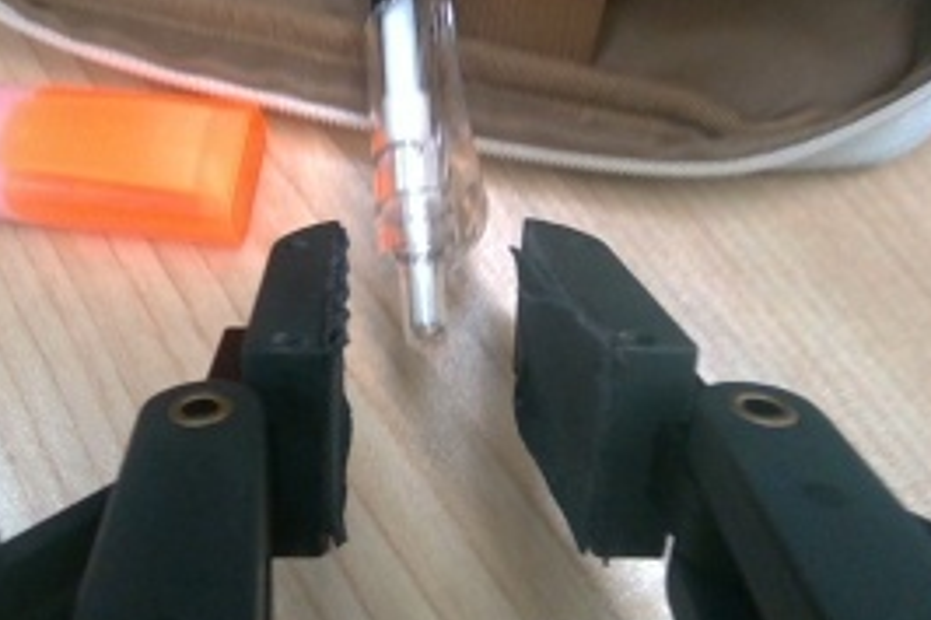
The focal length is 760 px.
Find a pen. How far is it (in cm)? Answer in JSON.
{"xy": [425, 166], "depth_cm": 9.8}
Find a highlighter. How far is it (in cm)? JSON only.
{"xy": [75, 159], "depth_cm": 12.5}
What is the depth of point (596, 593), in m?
0.107
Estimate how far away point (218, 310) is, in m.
0.128
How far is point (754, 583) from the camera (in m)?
0.056
